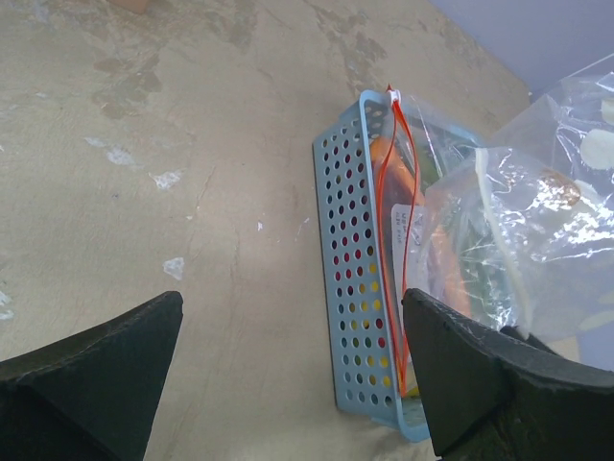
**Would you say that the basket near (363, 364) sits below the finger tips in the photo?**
yes

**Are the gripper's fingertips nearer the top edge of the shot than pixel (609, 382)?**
yes

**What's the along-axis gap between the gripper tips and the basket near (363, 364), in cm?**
4.7

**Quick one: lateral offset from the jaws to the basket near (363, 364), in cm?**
right: 5.1

